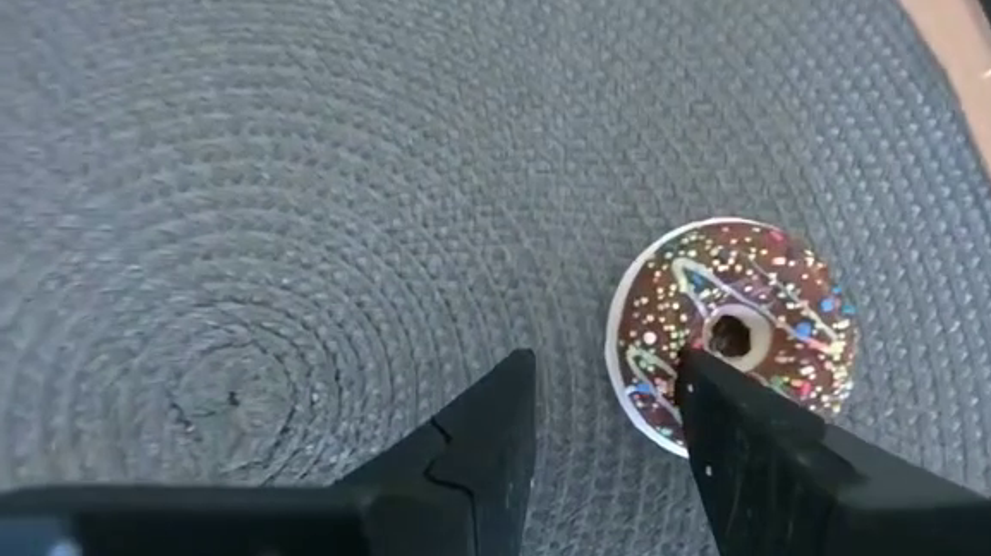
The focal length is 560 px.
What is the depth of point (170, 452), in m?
0.099
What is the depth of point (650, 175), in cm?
12.3
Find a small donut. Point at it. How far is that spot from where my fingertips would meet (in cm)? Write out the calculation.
Where the fingertips would meet: pixel (602, 390), depth ≈ 10.9 cm
Small donut: pixel (727, 292), depth ≈ 11.0 cm
Forward = object depth - fingertip depth = 11.0 - 10.9 = 0.1 cm
Right of the fingertips ≈ 2.5 cm
Down from the fingertips ≈ -1.9 cm
Straight-line distance = √(forward² + right² + down²) = √(0.1² + 2.5² + (-1.9)²) = 3.1 cm
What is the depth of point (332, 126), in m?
0.115
